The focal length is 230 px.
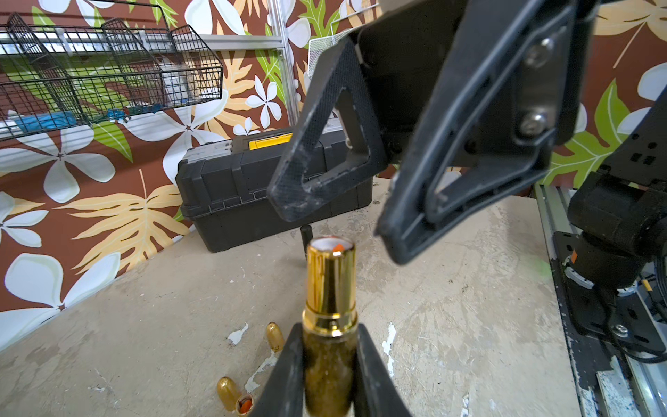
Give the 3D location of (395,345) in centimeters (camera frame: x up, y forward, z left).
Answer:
(-16.9, 30.0, -8.2)

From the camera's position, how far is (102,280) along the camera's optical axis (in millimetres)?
491

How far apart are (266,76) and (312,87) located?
76.5 cm

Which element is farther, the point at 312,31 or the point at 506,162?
the point at 312,31

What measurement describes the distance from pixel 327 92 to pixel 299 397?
0.339ft

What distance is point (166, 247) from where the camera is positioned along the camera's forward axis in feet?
1.927

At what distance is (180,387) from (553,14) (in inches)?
16.58

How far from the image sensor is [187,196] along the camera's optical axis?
17.08 inches

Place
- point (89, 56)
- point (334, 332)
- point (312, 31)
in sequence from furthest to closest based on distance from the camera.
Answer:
point (312, 31) > point (89, 56) > point (334, 332)

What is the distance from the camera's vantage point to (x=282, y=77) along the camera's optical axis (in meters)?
0.813

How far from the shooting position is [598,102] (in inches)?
18.18

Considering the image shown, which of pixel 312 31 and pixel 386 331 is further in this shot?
pixel 312 31

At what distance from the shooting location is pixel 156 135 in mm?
532

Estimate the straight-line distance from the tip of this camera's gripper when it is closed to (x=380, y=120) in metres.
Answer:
0.103

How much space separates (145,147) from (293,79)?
503 millimetres

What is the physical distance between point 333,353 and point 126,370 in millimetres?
399

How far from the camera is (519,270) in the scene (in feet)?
1.227

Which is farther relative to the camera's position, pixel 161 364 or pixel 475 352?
pixel 161 364

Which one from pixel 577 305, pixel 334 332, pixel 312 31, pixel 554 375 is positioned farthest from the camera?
pixel 312 31

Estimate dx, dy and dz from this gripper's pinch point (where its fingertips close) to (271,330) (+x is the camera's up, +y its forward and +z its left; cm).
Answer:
(-10.1, 20.4, 7.6)

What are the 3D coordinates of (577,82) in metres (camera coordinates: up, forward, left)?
(0.039, 0.080, -0.085)

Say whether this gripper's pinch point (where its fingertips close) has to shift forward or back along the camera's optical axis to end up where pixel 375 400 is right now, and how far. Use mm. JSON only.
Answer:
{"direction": "back", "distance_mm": 35}

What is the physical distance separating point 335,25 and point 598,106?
0.629 meters

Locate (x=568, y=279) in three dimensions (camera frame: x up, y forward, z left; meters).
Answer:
(-0.102, 0.339, -0.346)

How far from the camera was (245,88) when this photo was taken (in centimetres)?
70.2

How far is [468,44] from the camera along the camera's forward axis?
0.200ft

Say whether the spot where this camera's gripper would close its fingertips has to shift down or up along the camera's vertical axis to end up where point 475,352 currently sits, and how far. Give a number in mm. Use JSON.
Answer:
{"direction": "down", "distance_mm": 117}
